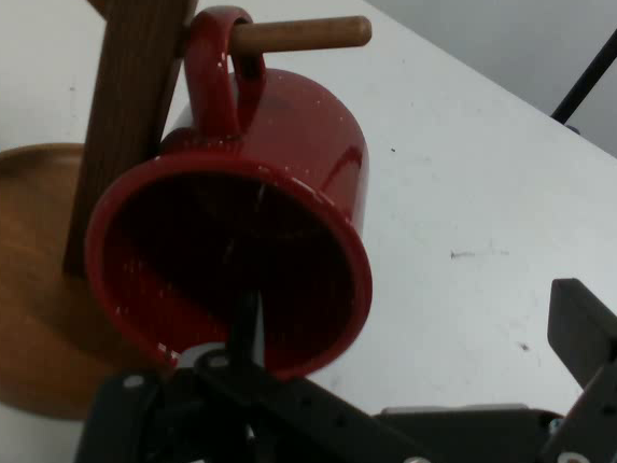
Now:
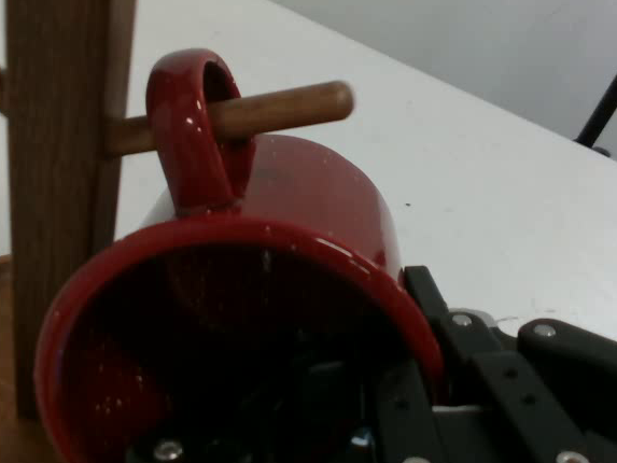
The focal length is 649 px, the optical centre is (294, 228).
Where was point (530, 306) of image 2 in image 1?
[487, 246]
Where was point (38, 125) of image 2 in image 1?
[132, 24]
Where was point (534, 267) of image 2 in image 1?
[495, 216]
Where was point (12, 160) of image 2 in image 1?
[105, 51]
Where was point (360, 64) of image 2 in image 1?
hidden
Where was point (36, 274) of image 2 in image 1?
[105, 146]
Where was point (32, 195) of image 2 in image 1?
[116, 81]
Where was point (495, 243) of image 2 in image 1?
[464, 192]
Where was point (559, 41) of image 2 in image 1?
[547, 23]
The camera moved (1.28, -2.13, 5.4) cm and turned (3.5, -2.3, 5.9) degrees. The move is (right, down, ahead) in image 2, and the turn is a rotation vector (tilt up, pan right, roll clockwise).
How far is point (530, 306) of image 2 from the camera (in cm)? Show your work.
Match in image 1: (487, 246)
Lens distortion: small
Without the rotation = (487, 246) rotated by (-3.5, 2.3, -5.9) degrees = (519, 265)
Disparity in y = 265 - 306 = -41 px
Pixels from centre = 265 - 228 = 37 px
Depth = (focal length * move down - pixels from centre * move ahead) / disparity = (649 * (-2.13) - 37 * 5.4) / (-41) = (-1382.37 - 199.8) / (-41) = -1582.17 / (-41) = 38.6 cm
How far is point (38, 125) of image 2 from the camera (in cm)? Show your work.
Match in image 1: (132, 24)
Lens distortion: small
Without the rotation = (132, 24) rotated by (-3.5, 2.3, -5.9) degrees = (144, 84)
Disparity in x = 144 - 38 = 106 px
Pixels from centre = 144 - 294 = -150 px
Depth = (focal length * move right - pixels from centre * move ahead) / disparity = (649 * 1.28 - (-150) * 5.4) / 106 = (830.72 - (-810)) / 106 = 1640.72 / 106 = 15.5 cm
